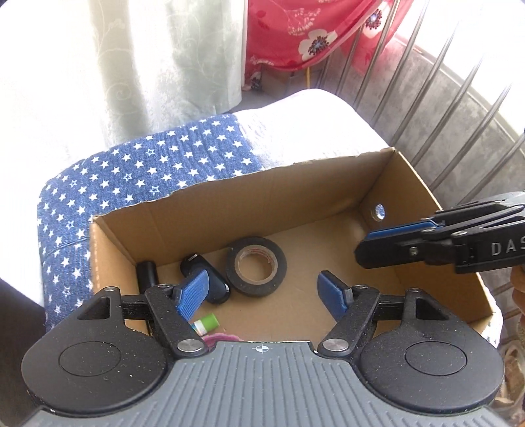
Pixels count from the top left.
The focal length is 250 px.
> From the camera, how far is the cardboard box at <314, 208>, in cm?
It's about 29.2 cm away.
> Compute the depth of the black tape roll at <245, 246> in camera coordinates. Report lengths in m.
Around 0.274 m.
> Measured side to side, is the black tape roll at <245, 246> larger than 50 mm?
yep
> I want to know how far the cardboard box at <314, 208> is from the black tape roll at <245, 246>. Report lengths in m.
Just about 0.094 m.
